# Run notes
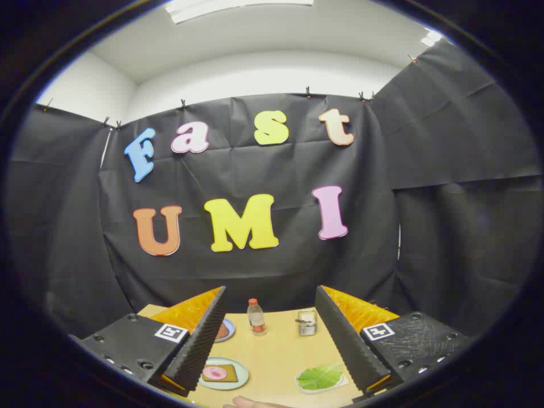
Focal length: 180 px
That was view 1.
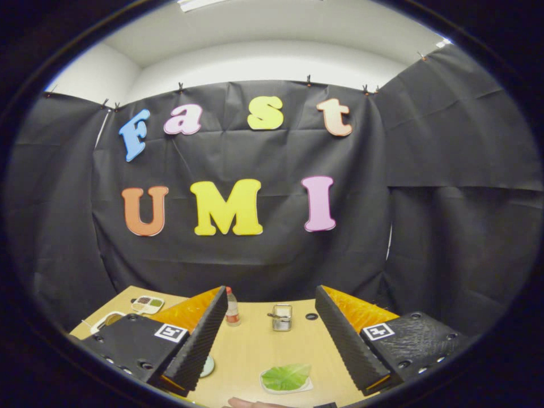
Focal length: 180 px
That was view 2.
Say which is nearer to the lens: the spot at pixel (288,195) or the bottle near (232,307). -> The bottle near (232,307)
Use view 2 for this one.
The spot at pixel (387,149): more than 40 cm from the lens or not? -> Yes
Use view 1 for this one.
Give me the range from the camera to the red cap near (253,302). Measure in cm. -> 55.8 cm
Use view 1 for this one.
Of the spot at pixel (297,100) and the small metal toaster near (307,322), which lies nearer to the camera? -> The small metal toaster near (307,322)
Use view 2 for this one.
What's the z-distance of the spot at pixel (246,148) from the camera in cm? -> 88.9 cm
